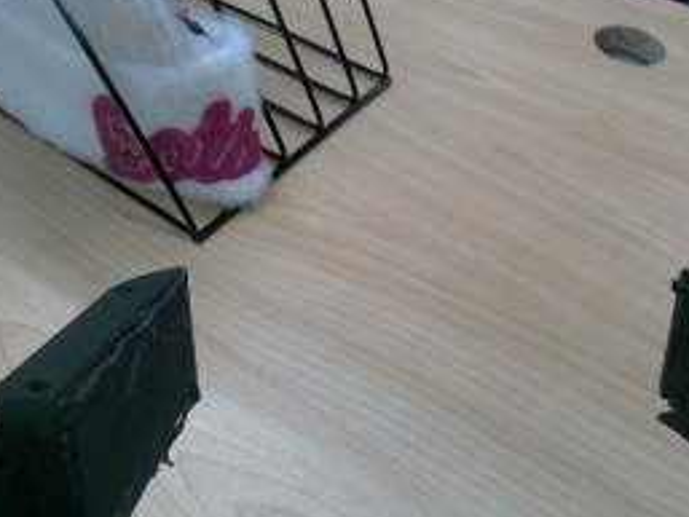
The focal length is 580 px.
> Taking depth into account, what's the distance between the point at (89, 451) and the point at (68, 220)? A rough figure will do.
The 3D distance between the point at (89, 451) and the point at (68, 220) comes to 24 centimetres.
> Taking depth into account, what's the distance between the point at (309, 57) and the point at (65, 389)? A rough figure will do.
The 3D distance between the point at (309, 57) and the point at (65, 389) comes to 33 centimetres.
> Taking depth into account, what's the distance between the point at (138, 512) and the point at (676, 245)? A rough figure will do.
The 3D distance between the point at (138, 512) and the point at (676, 245) comes to 26 centimetres.
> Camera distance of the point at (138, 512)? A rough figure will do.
The distance between the lens and the point at (138, 512) is 20 centimetres.
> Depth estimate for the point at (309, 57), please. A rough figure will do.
The point at (309, 57) appears at a camera distance of 36 centimetres.
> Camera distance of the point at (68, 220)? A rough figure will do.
The camera sees the point at (68, 220) at a depth of 28 centimetres.
